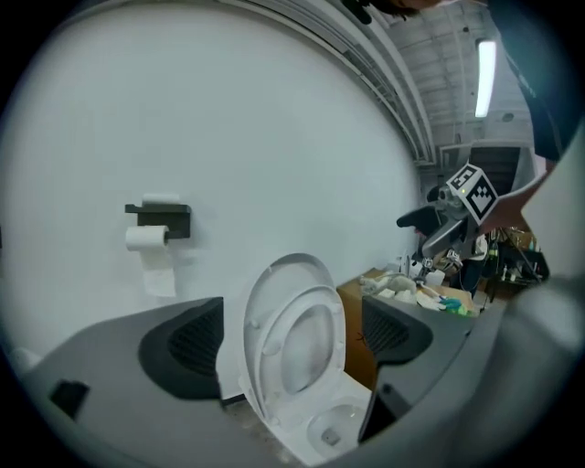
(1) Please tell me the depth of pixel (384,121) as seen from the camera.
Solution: 119.7 cm.
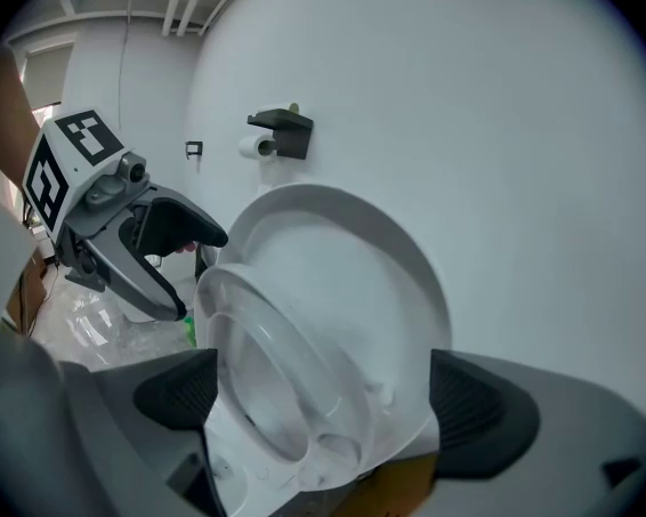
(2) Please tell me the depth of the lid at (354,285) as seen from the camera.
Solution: 16.6 cm.
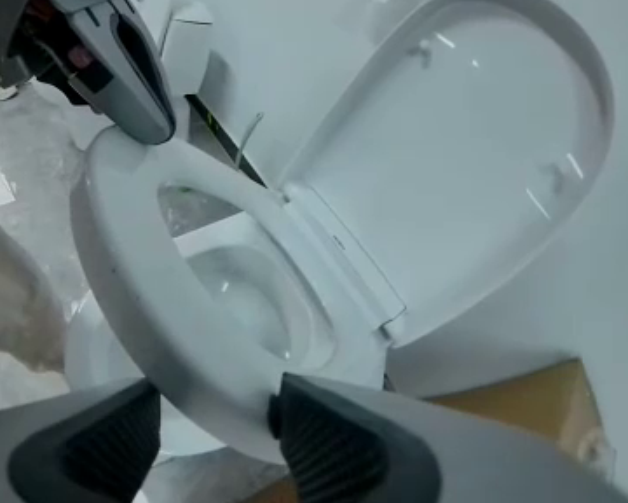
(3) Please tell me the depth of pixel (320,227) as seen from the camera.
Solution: 50.5 cm.
